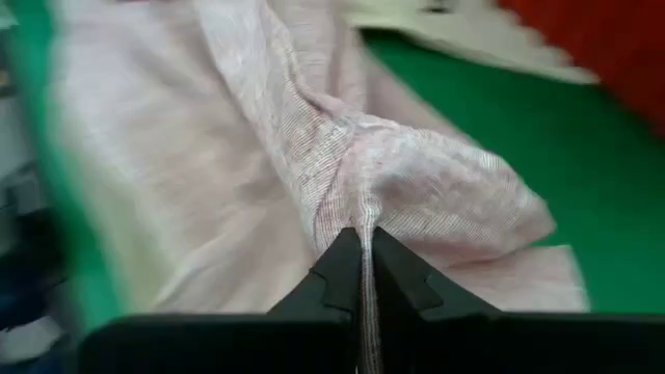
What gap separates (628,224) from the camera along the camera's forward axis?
0.273 meters

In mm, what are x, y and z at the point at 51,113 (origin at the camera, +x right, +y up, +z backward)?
(-315, 85, -380)

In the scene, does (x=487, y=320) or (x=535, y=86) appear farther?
(x=535, y=86)

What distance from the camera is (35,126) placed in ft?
1.238

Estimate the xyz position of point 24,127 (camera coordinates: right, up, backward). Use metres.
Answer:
(-0.345, 0.069, -0.379)

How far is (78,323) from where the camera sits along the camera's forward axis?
299 mm

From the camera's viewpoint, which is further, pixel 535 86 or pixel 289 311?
pixel 535 86

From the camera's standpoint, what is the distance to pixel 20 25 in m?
0.433

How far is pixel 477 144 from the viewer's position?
31.1 centimetres

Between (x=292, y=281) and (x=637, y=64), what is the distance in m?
0.325

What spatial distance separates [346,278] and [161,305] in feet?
0.687

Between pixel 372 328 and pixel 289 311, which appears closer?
pixel 289 311

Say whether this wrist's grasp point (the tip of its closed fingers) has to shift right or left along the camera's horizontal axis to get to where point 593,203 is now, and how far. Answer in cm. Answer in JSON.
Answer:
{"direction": "right", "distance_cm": 21.2}

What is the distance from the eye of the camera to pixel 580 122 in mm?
307

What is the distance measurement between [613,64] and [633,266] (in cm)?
17.1

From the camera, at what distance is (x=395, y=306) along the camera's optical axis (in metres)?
0.075

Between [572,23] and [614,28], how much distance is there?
36 millimetres

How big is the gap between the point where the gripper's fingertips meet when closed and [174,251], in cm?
18.3

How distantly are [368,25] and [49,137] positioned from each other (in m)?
0.367

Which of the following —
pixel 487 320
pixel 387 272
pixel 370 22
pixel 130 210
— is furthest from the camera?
pixel 370 22

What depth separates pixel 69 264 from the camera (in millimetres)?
318

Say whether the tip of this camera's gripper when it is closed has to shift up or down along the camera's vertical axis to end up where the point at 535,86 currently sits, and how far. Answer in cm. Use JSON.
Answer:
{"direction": "up", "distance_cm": 11.6}

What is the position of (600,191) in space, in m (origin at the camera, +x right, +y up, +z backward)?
(0.230, -0.003, -0.284)

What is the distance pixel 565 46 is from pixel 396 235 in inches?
12.65

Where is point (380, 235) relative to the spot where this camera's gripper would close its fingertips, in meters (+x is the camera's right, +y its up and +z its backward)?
(0.004, 0.005, 0.011)

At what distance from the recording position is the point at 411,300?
6.5 centimetres

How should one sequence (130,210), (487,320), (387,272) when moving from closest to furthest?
(487,320), (387,272), (130,210)
